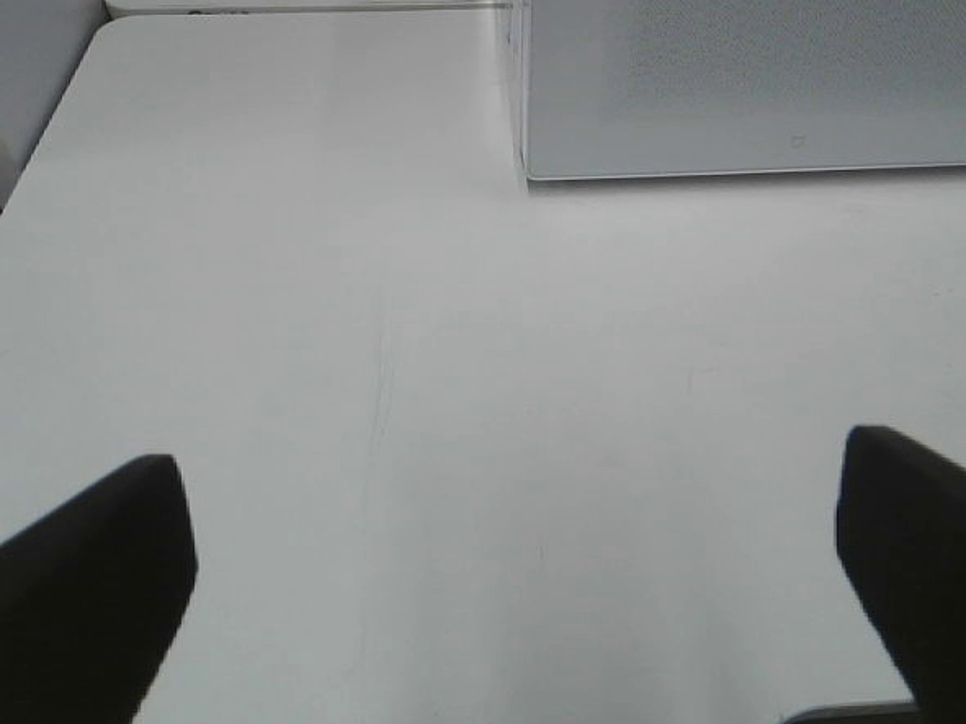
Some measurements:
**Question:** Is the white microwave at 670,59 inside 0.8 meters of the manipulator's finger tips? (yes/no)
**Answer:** yes

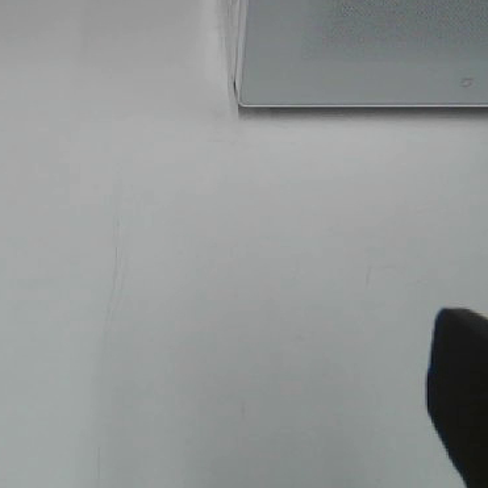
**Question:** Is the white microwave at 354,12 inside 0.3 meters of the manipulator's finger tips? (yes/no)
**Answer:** no

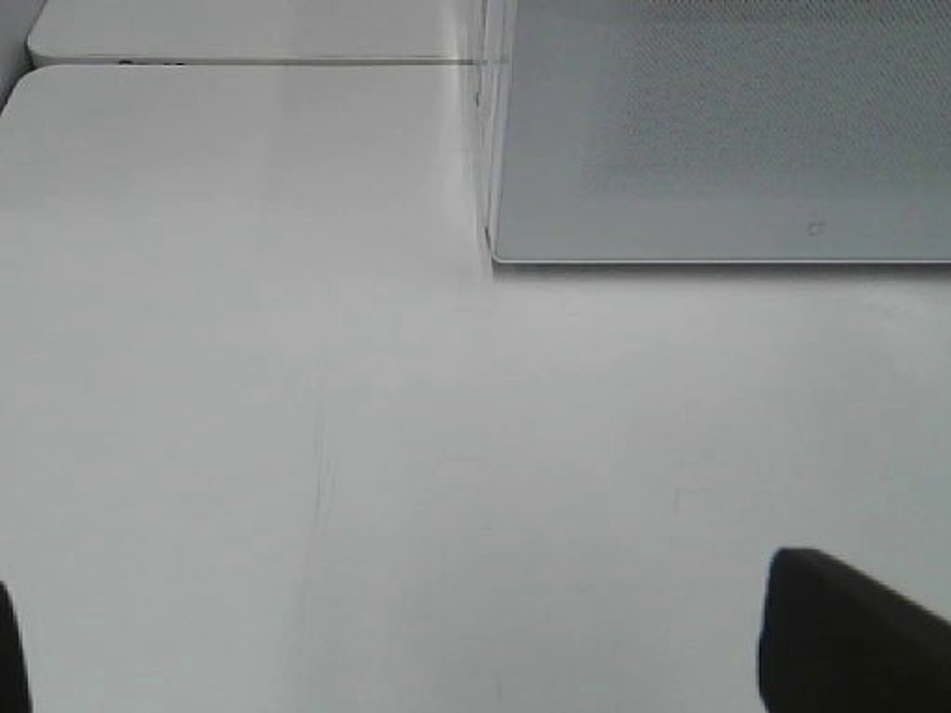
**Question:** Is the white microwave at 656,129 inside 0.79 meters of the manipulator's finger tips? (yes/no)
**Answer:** yes

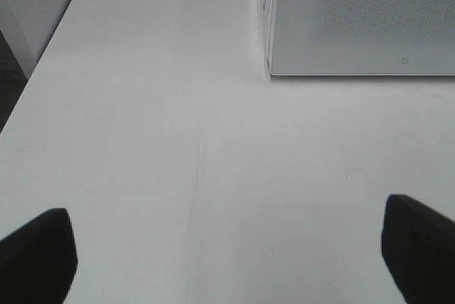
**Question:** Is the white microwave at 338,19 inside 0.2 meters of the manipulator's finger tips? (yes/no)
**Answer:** no

